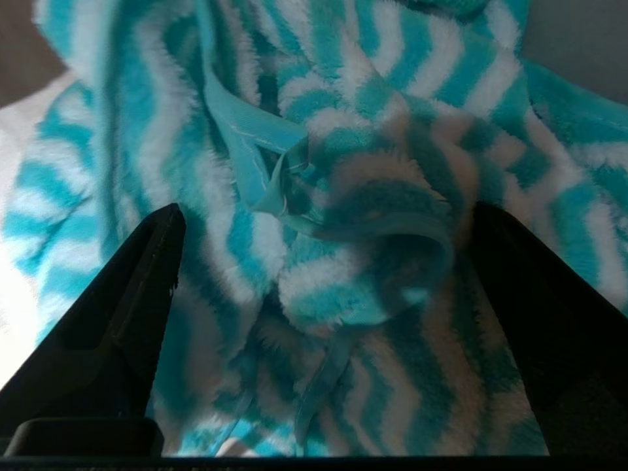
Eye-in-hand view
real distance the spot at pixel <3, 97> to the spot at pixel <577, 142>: 0.221m
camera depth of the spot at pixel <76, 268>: 0.120m
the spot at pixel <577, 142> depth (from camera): 0.130m
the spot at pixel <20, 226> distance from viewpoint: 0.127m
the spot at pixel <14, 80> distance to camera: 0.175m
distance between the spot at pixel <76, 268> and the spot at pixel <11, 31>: 0.128m
